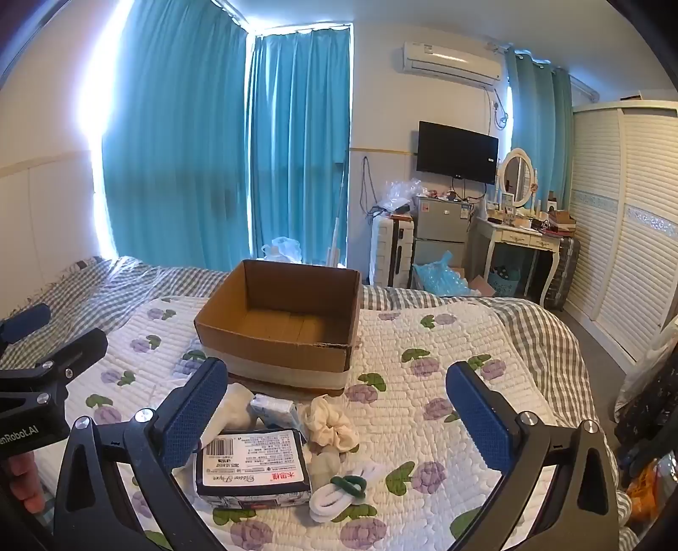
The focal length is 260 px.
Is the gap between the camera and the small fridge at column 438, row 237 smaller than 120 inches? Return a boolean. True
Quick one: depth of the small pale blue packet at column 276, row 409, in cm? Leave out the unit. 25.7
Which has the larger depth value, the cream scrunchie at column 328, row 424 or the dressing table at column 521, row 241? dressing table
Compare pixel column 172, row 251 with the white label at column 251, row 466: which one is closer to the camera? white label at column 251, row 466
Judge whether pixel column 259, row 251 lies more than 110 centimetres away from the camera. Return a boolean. True
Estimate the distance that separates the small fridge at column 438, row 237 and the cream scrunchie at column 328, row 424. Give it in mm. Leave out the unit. 1734
